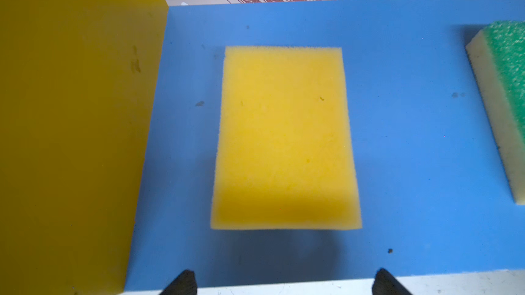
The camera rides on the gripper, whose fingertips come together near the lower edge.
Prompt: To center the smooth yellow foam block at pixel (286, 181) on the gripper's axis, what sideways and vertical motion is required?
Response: Right: 0.003 m, up: 0.035 m

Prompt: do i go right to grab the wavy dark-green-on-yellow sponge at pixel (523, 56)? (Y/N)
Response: Y

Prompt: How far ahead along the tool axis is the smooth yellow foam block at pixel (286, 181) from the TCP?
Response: Roughly 0.024 m

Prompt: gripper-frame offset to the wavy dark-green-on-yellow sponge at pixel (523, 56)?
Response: Right: 0.155 m, up: 0.084 m, forward: 0.082 m

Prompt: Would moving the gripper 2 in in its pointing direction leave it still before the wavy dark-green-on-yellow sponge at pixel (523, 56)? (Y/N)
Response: Y

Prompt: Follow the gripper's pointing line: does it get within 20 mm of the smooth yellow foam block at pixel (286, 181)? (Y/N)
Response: N

